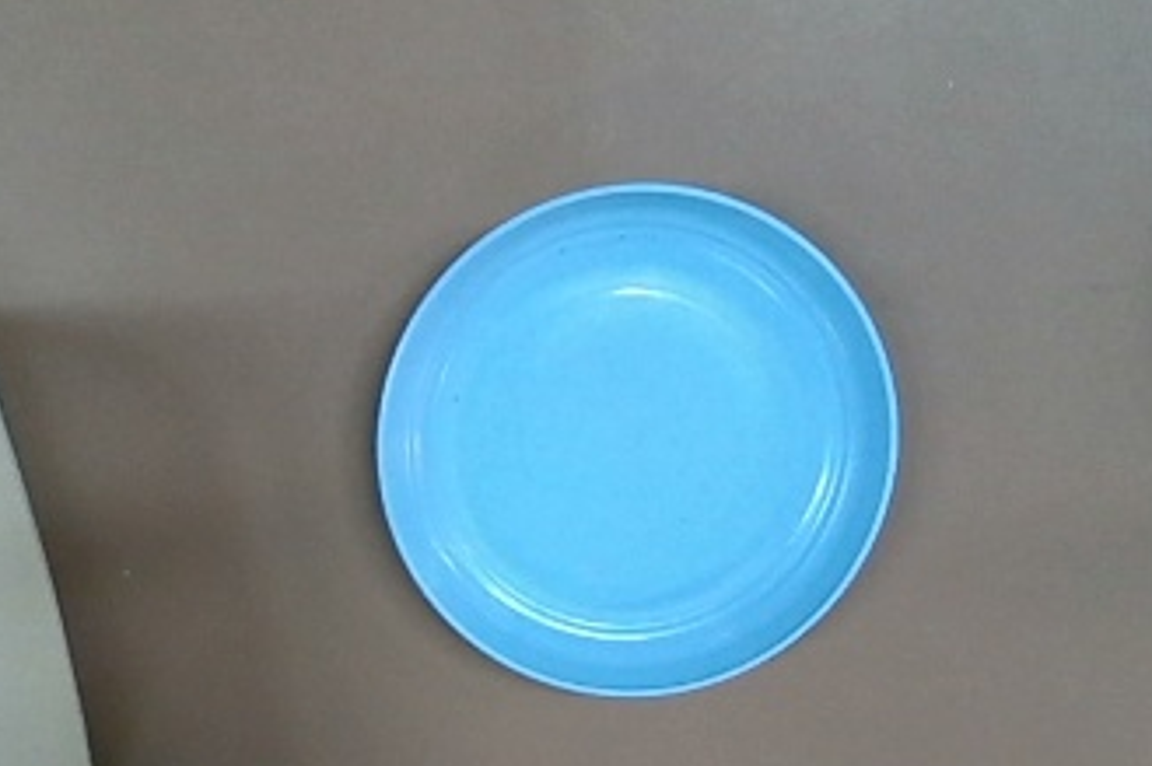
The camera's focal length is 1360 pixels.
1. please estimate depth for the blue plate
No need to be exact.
About 54 centimeters.
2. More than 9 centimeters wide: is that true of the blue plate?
Yes.
